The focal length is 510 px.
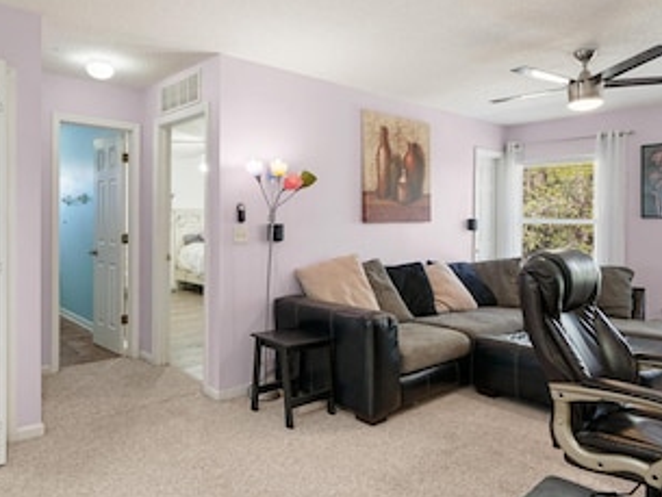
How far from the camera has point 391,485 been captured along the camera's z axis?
2.57 meters

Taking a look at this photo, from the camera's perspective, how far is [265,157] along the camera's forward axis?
3764 millimetres

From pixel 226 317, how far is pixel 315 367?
2.34 feet

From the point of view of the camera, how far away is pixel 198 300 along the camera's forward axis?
25.5 ft

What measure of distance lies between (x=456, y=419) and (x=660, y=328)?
79.0 inches

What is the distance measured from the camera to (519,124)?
6.23 meters

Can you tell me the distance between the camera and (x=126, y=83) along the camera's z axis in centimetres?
406

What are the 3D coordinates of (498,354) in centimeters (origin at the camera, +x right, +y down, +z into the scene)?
(115, 74, 379)

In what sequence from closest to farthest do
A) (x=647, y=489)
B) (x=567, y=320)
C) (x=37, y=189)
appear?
(x=647, y=489)
(x=567, y=320)
(x=37, y=189)

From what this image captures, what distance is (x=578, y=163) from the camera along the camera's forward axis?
591 cm

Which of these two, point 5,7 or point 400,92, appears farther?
point 400,92

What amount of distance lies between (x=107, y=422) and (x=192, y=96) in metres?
2.34

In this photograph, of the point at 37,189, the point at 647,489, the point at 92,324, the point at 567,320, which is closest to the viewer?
the point at 647,489

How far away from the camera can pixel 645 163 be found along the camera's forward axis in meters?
5.35

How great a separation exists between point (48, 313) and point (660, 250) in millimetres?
5682

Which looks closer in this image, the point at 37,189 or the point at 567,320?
the point at 567,320

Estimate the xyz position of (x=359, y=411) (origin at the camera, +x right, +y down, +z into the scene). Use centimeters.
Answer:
(14, 102, 332)

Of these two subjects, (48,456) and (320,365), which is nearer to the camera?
(48,456)

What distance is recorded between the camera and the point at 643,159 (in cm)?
536

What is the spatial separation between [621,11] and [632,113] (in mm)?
2818

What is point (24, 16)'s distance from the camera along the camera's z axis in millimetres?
2632

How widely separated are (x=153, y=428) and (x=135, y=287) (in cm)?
166

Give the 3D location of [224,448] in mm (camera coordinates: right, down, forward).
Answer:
(-623, 1108, 2868)
